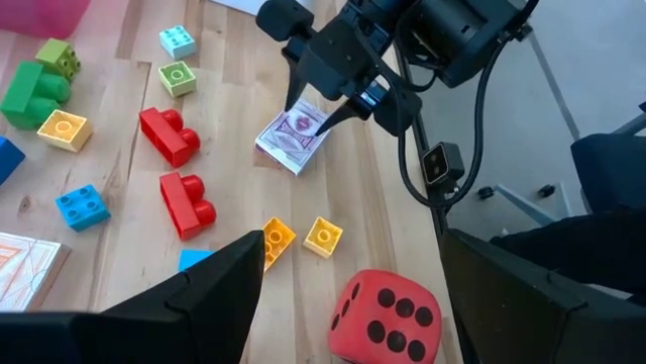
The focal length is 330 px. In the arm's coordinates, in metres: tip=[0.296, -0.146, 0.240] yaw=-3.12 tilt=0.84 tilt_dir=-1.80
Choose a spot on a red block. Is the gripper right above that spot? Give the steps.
Red block: at (192, 210)
Going straight down, the gripper lands at: (268, 312)
Gap right in the image ≈ -0.085 m
Gap up in the image ≈ 0.088 m
Image right, in the arm's axes = (cos(yaw), sin(yaw)) = (cos(-3.12), sin(-3.12)) = (-1.000, -0.022)
Image up, in the arm's axes = (-sin(yaw), cos(yaw)) = (0.022, -1.000)
Move = gap right × image right + gap up × image up = -0.085 × (-1.000, -0.022) + 0.088 × (0.022, -1.000) = (0.087, -0.086) m
Target = tip + move = (0.296, -0.146) + (0.087, -0.086) = (0.383, -0.232) m
Distance to move = √(0.087² + (-0.086)²) = 0.122 m
Lined up (within 0.02 m)? 0.122 ≥ 0.02, so no
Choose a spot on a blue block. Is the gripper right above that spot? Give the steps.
Blue block: at (82, 206)
Going straight down, the gripper lands at: (268, 312)
Gap right in the image ≈ -0.184 m
Gap up in the image ≈ 0.085 m
Image right, in the arm's axes = (cos(yaw), sin(yaw)) = (cos(-3.12), sin(-3.12)) = (-1.000, -0.022)
Image up, in the arm's axes = (-sin(yaw), cos(yaw)) = (0.022, -1.000)
Move = gap right × image right + gap up × image up = -0.184 × (-1.000, -0.022) + 0.085 × (0.022, -1.000) = (0.186, -0.081) m
Target = tip + move = (0.296, -0.146) + (0.186, -0.081) = (0.482, -0.227) m
Distance to move = √(0.186² + (-0.081)²) = 0.203 m
Lined up (within 0.02 m)? 0.203 ≥ 0.02, so no
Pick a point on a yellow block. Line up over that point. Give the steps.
Yellow block: at (66, 129)
Going straight down, the gripper lands at: (268, 312)
Gap right in the image ≈ -0.223 m
Gap up in the image ≈ 0.167 m
Image right, in the arm's axes = (cos(yaw), sin(yaw)) = (cos(-3.12), sin(-3.12)) = (-1.000, -0.022)
Image up, in the arm's axes = (-sin(yaw), cos(yaw)) = (0.022, -1.000)
Move = gap right × image right + gap up × image up = -0.223 × (-1.000, -0.022) + 0.167 × (0.022, -1.000) = (0.227, -0.162) m
Target = tip + move = (0.296, -0.146) + (0.227, -0.162) = (0.523, -0.308) m
Distance to move = √(0.227² + (-0.162)²) = 0.279 m
Lined up before the move (within 0.02 m)? 0.279 ≥ 0.02, so no
